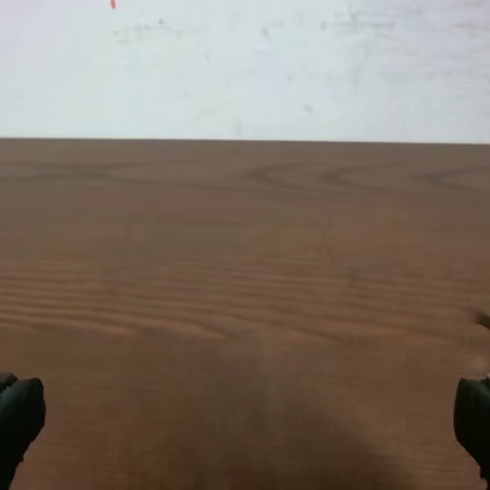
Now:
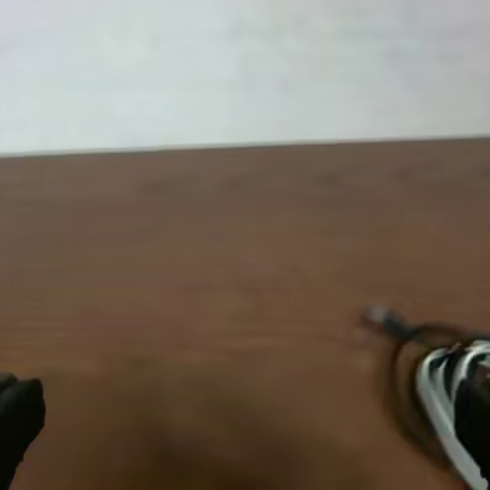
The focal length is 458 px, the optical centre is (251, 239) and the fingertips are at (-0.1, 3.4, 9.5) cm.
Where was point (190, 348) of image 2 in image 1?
[286, 328]
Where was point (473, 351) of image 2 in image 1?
out of view
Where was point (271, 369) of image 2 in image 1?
[374, 355]
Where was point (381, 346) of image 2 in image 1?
out of view
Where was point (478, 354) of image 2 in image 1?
out of view
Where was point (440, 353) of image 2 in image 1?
out of view
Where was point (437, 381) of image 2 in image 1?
out of view
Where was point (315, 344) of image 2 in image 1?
[424, 335]
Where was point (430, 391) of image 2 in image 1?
out of view
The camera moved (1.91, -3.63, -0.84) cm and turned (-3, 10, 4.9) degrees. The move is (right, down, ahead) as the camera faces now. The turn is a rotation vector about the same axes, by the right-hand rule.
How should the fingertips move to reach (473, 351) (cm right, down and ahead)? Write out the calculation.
Match in image 1: out of view, so can't triangulate
Estimated depth ≈ 30.0 cm
Right of the camera ≈ 14.7 cm
Down from the camera ≈ 7.4 cm
From the fingertips = (right, down, depth) - fingertips = (14.7, 7.4, 30.0) - (-0.1, 3.4, 9.5) = (14.8, 4.0, 20.5) cm
If I closed now, would that point be between the fingertips? no
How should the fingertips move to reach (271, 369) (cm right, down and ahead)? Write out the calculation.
Match in image 1: (374, 355)
Lens distortion: small
Corrected for the turn = (374, 355) rotated by (3, -10, -4.9) degrees = (298, 319)
Disparity in y = 319 - 369 = -50 px
Pixels from centre = 319 - 239 = 80 px
Depth = (focal length * move down - pixels from centre * move ahead) / disparity = (458 * (-3.63) - 80 * (-0.84)) / (-50) = (-1662.54 - (-67.2)) / (-50) = -1595.34 / (-50) = 31.9 cm
Right of the camera = (x - centre x) * depth / focal length = (271 - 251) * 31.9 / 458 = 1.4 cm
Down from the camera = (y - centre y) * depth / focal length = (369 - 239) * 31.9 / 458 = 9.1 cm
From the fingertips = (right, down, depth) - fingertips = (1.4, 9.1, 31.9) - (-0.1, 3.4, 9.5) = (1.5, 5.7, 22.4) cm
If I closed now, would that point be between the fingertips? no
